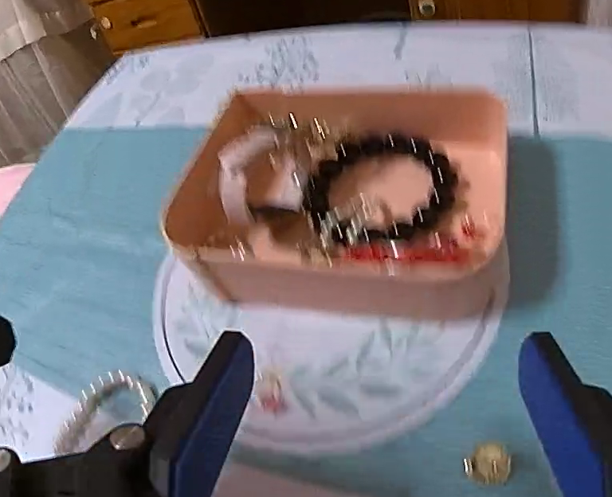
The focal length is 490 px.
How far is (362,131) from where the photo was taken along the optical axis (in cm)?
30.4

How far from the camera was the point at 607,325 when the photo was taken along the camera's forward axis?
0.200 m

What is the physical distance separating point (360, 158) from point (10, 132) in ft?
5.218

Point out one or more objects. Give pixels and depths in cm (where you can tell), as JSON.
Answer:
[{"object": "white round plate", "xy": [351, 394], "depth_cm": 22.1}, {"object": "pearl bracelet", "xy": [105, 403]}, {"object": "black bead bracelet", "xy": [384, 187]}, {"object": "pink tray", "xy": [351, 284], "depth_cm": 21.7}]

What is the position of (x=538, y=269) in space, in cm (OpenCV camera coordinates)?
(11.8, 1.2, 22.9)

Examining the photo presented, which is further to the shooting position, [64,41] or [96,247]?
[64,41]

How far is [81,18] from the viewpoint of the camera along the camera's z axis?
117.0cm

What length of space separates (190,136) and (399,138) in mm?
178

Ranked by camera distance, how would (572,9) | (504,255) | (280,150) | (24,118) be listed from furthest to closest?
(24,118) > (572,9) > (280,150) > (504,255)

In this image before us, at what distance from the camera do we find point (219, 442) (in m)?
0.094

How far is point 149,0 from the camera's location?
3.408ft

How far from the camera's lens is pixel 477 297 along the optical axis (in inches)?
8.45

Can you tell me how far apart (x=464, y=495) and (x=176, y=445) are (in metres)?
0.150

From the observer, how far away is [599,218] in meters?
0.234

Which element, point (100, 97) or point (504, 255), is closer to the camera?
point (504, 255)

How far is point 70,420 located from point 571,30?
0.472 m

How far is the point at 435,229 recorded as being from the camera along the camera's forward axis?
0.838 ft

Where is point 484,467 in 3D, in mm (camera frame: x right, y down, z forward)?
(71, 94, 180)
